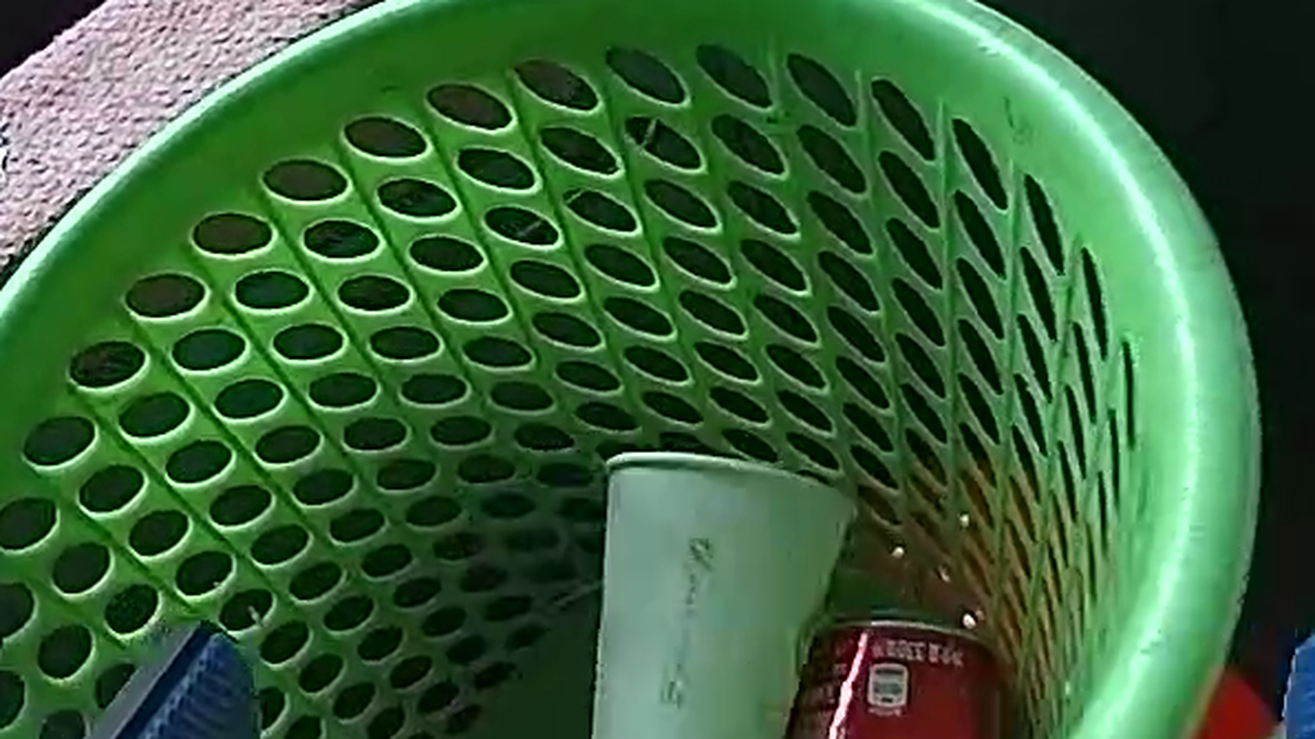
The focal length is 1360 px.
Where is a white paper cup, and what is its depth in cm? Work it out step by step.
Position in the image: (722, 554)
Endpoints: (603, 591), (811, 630)
Size in the image = sqrt((811 - 603)^2 + (630 - 591)^2) = 212 px
True size: about 6.2 cm
Distance = focal length * true size / size in the image = 1360 * 6.2 / 212 = 39.8 cm
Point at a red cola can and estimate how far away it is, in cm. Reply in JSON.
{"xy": [894, 724], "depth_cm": 36.4}
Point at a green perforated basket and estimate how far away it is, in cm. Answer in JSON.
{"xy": [318, 387], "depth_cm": 36.0}
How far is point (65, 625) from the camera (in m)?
0.28
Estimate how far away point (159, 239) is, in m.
0.31
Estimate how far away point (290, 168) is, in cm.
33.0
